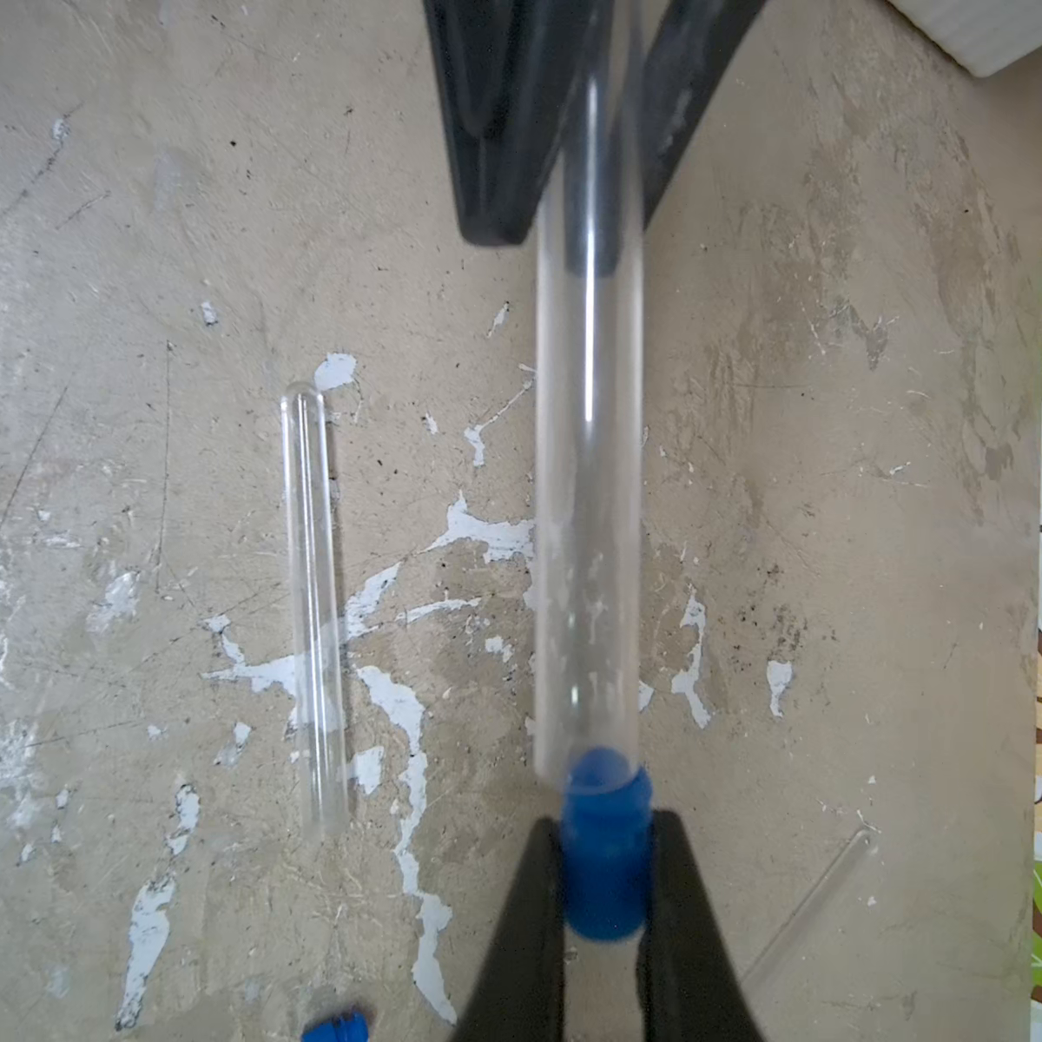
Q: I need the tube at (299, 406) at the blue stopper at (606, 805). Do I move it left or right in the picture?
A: right
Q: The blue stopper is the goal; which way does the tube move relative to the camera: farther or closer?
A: closer
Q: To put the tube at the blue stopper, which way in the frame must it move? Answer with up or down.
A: down
